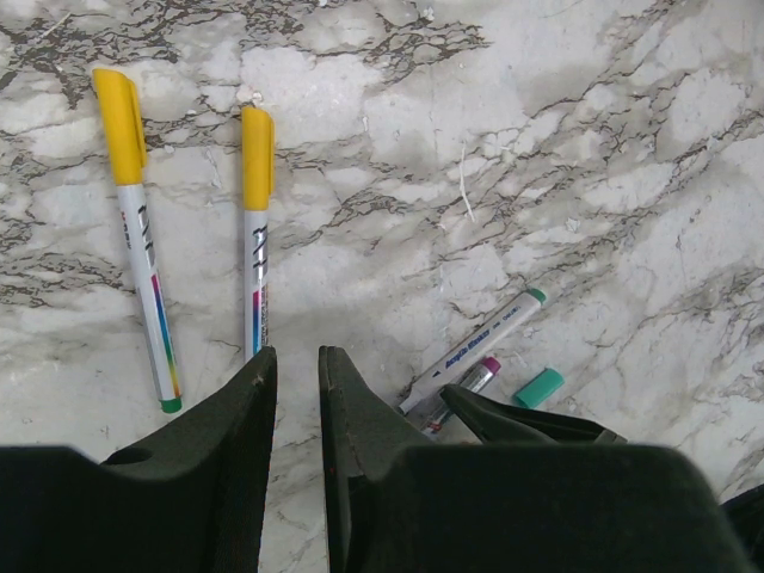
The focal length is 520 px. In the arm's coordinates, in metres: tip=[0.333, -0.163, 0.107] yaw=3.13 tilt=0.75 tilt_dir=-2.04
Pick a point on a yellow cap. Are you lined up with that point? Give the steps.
Yellow cap: at (112, 86)
Spot straight below the gripper: (225, 292)
Error right in the image ≈ -0.041 m
Error up in the image ≈ 0.084 m
Image right, in the arm's axes = (cos(yaw), sin(yaw)) = (cos(3.13), sin(3.13)) = (-1.000, 0.012)
Image up, in the arm's axes = (-sin(yaw), cos(yaw)) = (-0.012, -1.000)
Move = error right × image right + error up × image up = -0.041 × (-1.000, 0.012) + 0.084 × (-0.012, -1.000) = (0.040, -0.084) m
Target = tip + move = (0.333, -0.163) + (0.040, -0.084) = (0.373, -0.247) m
Length of the move = √(0.040² + (-0.084)²) = 0.093 m
Lined up (within 0.02 m)? 0.093 ≥ 0.02, so no
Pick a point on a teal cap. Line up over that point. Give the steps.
Teal cap: at (548, 381)
Spot straight below the gripper: (225, 292)
Error right in the image ≈ 0.195 m
Error up in the image ≈ -0.071 m
Image right, in the arm's axes = (cos(yaw), sin(yaw)) = (cos(3.13), sin(3.13)) = (-1.000, 0.012)
Image up, in the arm's axes = (-sin(yaw), cos(yaw)) = (-0.012, -1.000)
Move = error right × image right + error up × image up = 0.195 × (-1.000, 0.012) + (-0.071) × (-0.012, -1.000) = (-0.194, 0.073) m
Target = tip + move = (0.333, -0.163) + (-0.194, 0.073) = (0.139, -0.090) m
Length of the move = √((-0.194)² + 0.073²) = 0.207 m
Lined up before moving (within 0.02 m)? 0.207 ≥ 0.02, so no
